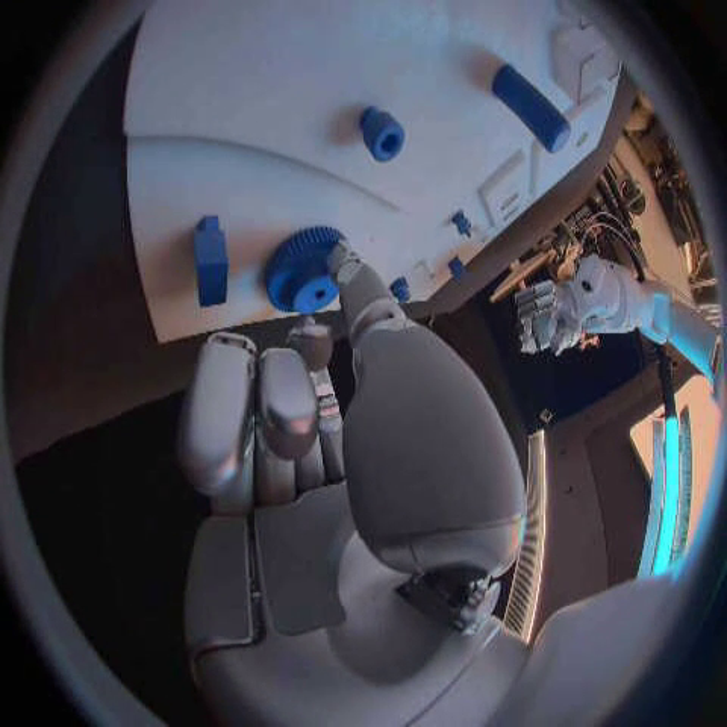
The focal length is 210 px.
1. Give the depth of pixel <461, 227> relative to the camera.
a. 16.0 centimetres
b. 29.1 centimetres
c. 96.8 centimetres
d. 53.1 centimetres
a
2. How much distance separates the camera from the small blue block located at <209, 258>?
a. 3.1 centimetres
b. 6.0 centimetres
b
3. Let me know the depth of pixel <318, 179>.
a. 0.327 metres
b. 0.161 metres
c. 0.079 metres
c
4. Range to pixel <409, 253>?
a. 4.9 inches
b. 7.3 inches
b
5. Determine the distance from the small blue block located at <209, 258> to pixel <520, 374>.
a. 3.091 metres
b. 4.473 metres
a
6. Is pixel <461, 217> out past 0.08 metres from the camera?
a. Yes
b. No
a
